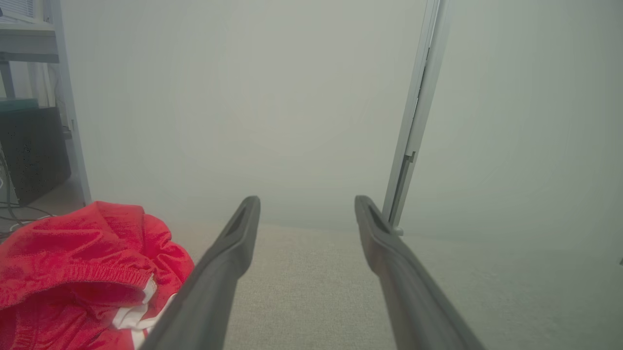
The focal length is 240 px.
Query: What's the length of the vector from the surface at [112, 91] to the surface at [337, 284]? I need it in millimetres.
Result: 781 millimetres
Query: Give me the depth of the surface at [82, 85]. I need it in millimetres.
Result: 632 millimetres
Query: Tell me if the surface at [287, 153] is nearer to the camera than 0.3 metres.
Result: No
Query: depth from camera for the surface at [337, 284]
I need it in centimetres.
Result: 33.2 centimetres
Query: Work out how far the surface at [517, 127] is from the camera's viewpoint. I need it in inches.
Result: 27.6 inches
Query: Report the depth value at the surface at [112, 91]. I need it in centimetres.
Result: 64.1 centimetres
